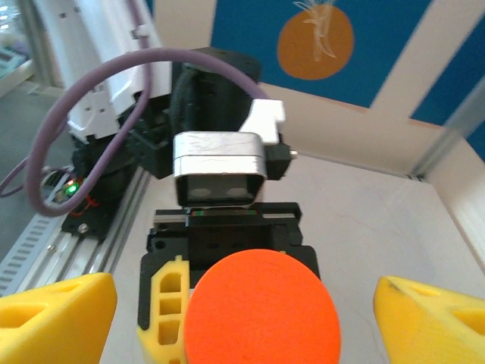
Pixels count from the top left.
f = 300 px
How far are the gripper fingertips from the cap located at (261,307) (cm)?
0.8 cm
